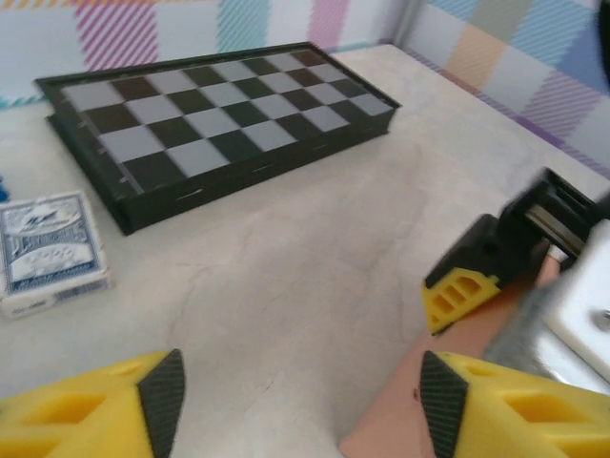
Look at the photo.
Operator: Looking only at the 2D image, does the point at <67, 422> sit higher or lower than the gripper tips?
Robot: Lower.
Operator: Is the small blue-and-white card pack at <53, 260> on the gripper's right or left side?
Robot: Left.
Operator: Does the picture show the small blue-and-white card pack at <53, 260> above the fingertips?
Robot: Yes.
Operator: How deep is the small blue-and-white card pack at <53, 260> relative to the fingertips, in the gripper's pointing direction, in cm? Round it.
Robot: 15 cm.
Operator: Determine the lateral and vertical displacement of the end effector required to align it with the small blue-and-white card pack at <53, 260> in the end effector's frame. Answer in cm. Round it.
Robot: 17 cm to the left / 6 cm down.
